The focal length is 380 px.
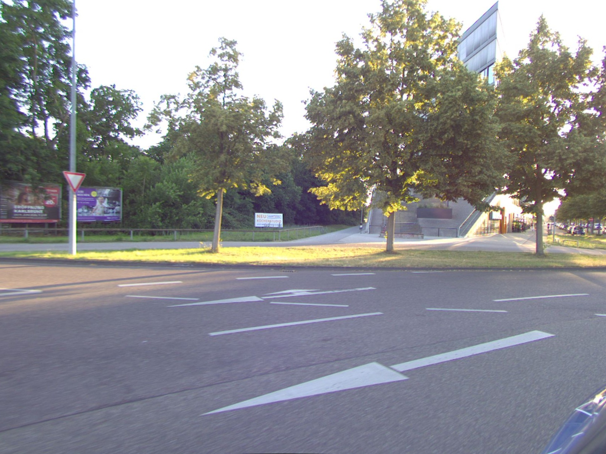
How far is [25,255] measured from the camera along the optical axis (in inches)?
493

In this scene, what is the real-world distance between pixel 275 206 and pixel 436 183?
1860 inches

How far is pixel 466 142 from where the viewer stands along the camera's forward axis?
1551cm

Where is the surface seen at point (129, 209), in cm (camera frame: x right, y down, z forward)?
(-1354, -135, 2863)

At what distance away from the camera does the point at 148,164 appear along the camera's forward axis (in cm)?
2878

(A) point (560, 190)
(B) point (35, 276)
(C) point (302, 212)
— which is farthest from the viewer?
(C) point (302, 212)

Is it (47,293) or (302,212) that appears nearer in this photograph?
(47,293)

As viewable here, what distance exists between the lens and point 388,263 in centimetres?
1347

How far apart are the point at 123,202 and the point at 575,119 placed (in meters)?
31.0

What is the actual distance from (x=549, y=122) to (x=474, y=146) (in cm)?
623

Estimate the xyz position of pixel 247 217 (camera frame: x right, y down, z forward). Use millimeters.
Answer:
(-6469, -1101, 43679)

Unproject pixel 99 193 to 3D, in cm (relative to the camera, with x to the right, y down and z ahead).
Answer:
(-1551, -245, 2783)

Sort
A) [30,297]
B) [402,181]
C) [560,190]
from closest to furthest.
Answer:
[30,297], [402,181], [560,190]

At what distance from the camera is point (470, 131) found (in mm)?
15682

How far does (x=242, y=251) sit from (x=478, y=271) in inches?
367

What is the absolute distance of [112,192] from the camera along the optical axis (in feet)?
93.9

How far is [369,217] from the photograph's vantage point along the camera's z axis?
46614mm

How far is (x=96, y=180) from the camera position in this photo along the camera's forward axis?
26906 millimetres

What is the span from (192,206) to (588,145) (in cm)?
2531

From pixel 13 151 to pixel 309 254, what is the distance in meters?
19.5

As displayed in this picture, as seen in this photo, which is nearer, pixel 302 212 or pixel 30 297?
pixel 30 297

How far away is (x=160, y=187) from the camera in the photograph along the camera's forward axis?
3069 centimetres

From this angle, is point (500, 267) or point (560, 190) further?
point (560, 190)
